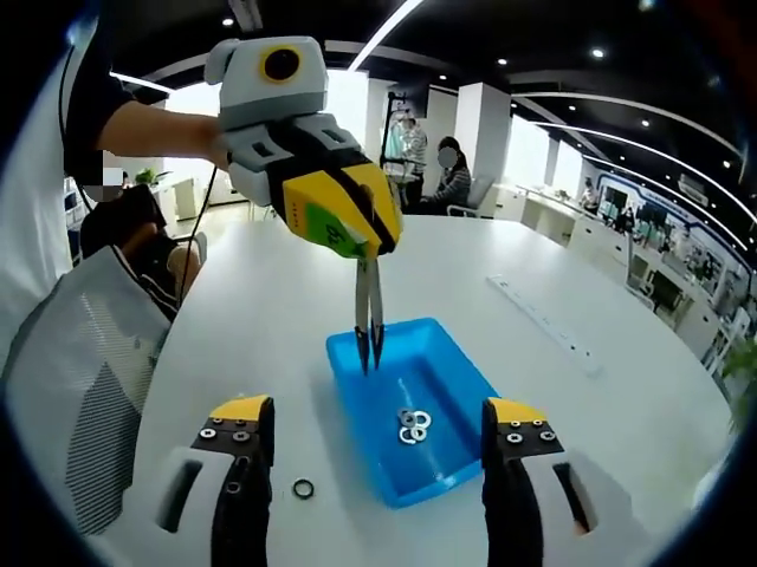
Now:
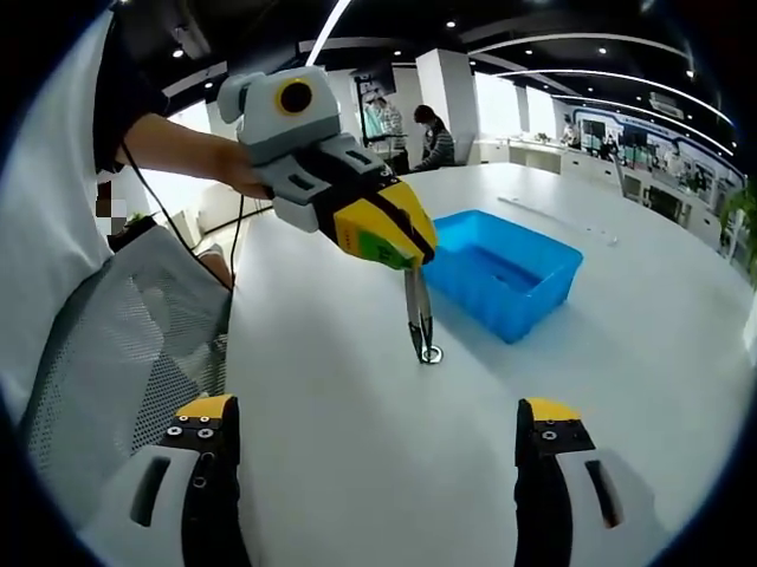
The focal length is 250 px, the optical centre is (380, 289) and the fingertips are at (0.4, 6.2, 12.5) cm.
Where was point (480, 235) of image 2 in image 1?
[427, 350]
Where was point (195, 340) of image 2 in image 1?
[128, 370]
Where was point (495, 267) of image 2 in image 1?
[431, 400]
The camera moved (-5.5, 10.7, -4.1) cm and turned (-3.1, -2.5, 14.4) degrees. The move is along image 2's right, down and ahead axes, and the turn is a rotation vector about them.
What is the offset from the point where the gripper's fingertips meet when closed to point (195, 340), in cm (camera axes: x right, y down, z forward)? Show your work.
Same point in image 1: (128, 370)
Lens distortion: too large to triangulate
Estimated depth ≈ 22.5 cm
Right of the camera ≈ -21.2 cm
Down from the camera ≈ 5.9 cm
Offset = (right, down, depth) − fingertips = (-21.2, 5.9, 22.5) − (0.4, 6.2, 12.5) = (-21.6, -0.3, 10.0) cm
If I closed now, would that point be between the fingertips? no
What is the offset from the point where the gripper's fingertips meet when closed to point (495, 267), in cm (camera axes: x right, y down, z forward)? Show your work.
Same point in image 1: (431, 400)
Lens distortion: too large to triangulate
Estimated depth ≈ 27.9 cm
Right of the camera ≈ 13.8 cm
Down from the camera ≈ -2.6 cm
Offset = (right, down, depth) − fingertips = (13.8, -2.6, 27.9) − (0.4, 6.2, 12.5) = (13.4, -8.8, 15.4) cm
If I closed now, would that point be between the fingertips? no
